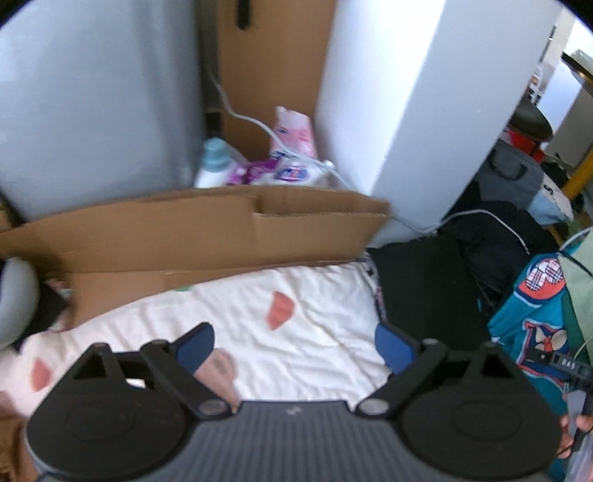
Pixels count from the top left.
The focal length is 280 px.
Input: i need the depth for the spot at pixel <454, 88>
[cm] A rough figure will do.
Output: 28 centimeters.
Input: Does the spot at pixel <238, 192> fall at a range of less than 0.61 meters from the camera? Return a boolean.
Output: True
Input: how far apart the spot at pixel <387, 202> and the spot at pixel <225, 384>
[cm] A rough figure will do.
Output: 42 centimeters.
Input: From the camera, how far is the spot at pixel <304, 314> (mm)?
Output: 520 millimeters.
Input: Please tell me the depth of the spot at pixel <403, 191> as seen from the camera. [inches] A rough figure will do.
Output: 17 inches.
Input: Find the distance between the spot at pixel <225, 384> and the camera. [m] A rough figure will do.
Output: 0.43 meters.
